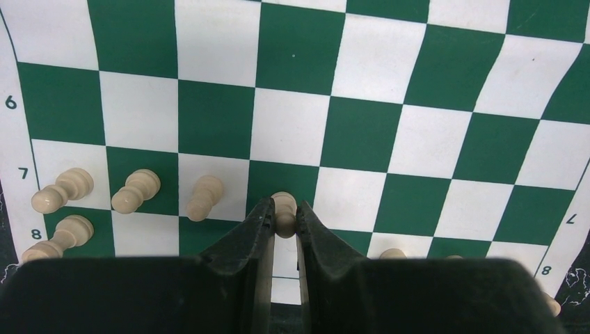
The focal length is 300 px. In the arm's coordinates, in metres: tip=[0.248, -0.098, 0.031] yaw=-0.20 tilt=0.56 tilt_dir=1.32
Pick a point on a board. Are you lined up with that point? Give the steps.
Board: at (394, 109)
Going straight down, the gripper lands at: (284, 200)
Error right in the picture ≈ 0.055 m
Error up in the picture ≈ 0.046 m
Picture right, in the arm's axes = (cos(yaw), sin(yaw)) = (cos(-0.20), sin(-0.20)) = (0.980, -0.199)
Picture up, in the arm's axes = (-sin(yaw), cos(yaw)) = (0.199, 0.980)
Move = error right · picture right + error up · picture up = 0.055 · (0.980, -0.199) + 0.046 · (0.199, 0.980) = (0.063, 0.034) m
New position = tip + move = (0.248, -0.098) + (0.063, 0.034) = (0.311, -0.064) m
Length of the move = √(0.063² + 0.034²) = 0.072 m
Lined up (within 0.02 m)? 0.072 ≥ 0.02, so no
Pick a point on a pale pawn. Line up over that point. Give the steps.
Pale pawn: at (72, 187)
Going straight down, the gripper lands at: (284, 200)
Error right in the picture ≈ -0.107 m
Error up in the picture ≈ 0.008 m
Picture right, in the arm's axes = (cos(yaw), sin(yaw)) = (cos(-0.20), sin(-0.20)) = (0.980, -0.199)
Picture up, in the arm's axes = (-sin(yaw), cos(yaw)) = (0.199, 0.980)
Move = error right · picture right + error up · picture up = -0.107 · (0.980, -0.199) + 0.008 · (0.199, 0.980) = (-0.103, 0.029) m
New position = tip + move = (0.248, -0.098) + (-0.103, 0.029) = (0.145, -0.069) m
Length of the move = √((-0.103)² + 0.029²) = 0.107 m
Lined up to begin with (within 0.02 m)? 0.107 ≥ 0.02, so no
